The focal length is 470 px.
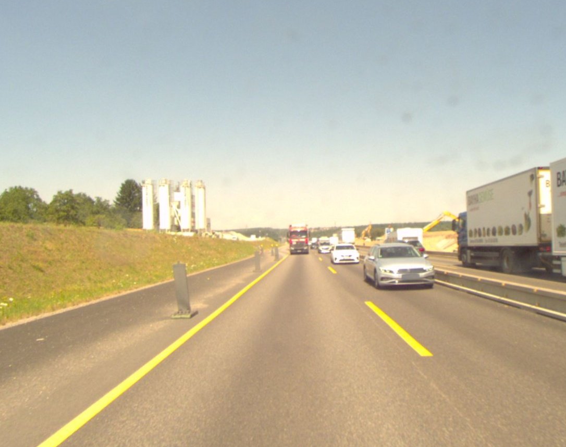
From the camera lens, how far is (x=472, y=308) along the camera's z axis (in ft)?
36.2

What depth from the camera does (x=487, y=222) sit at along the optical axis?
70.4 feet

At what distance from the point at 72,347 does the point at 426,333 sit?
20.7ft

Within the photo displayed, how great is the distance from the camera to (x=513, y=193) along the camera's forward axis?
61.1 feet

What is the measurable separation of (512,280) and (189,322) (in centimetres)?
1306

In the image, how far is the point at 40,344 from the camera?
350 inches

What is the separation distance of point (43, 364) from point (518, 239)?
17.0m

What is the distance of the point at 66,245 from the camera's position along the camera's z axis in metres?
25.6

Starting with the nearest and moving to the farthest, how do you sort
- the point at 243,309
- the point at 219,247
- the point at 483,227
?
the point at 243,309 → the point at 483,227 → the point at 219,247

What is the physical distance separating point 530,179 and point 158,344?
14.8 meters

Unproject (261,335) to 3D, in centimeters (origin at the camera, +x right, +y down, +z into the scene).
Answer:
(-38, 209, 866)

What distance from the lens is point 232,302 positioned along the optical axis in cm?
1376

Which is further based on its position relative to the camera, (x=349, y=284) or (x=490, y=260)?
(x=490, y=260)

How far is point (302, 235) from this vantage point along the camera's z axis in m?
62.3

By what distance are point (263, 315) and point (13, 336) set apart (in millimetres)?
5225

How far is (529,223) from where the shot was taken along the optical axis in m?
17.2

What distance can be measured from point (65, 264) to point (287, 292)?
489 inches

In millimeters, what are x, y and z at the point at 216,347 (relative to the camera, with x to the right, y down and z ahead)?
(-1088, 2083, 7840)

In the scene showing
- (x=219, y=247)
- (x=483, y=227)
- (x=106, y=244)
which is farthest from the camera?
(x=219, y=247)

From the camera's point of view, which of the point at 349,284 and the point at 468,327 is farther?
the point at 349,284

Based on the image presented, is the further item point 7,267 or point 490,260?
point 490,260

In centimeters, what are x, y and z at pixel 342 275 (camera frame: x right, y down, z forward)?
(291, 256, 2251)

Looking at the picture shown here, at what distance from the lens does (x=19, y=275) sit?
1845 centimetres
